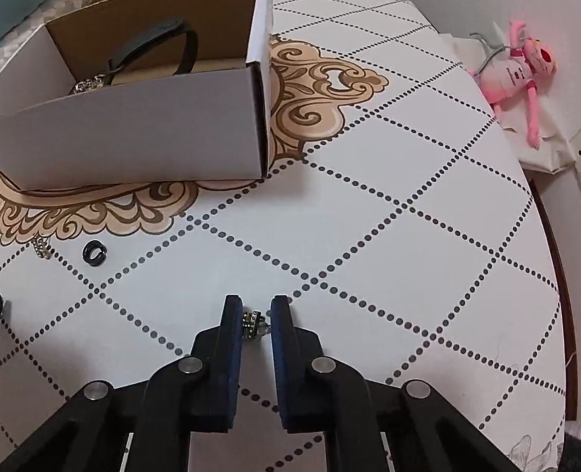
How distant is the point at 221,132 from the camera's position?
0.124m

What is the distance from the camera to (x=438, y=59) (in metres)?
0.215

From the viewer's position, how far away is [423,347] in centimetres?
12.4

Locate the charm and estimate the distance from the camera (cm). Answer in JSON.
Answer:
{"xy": [44, 248], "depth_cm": 13.6}

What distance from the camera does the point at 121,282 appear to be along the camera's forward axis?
132 mm

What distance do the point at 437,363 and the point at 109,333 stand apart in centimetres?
15.3

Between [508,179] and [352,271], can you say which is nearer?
[352,271]

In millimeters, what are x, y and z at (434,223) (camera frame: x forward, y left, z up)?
(150, -76, 6)

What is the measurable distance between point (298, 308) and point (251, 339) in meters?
0.024

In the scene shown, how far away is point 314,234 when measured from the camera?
14.6 centimetres

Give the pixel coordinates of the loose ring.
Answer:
[94,253]

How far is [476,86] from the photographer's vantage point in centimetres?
20.4

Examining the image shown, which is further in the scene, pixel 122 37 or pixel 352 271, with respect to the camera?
pixel 122 37

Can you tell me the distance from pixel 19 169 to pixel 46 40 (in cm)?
11.4

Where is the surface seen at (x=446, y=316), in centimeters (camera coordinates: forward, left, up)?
(13.0, -7.5, -3.8)

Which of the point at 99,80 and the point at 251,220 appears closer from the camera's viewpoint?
the point at 251,220

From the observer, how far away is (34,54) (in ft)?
0.445

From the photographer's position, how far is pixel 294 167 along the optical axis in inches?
6.33

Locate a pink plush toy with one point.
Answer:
(518, 72)

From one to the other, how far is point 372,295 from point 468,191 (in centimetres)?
9.0
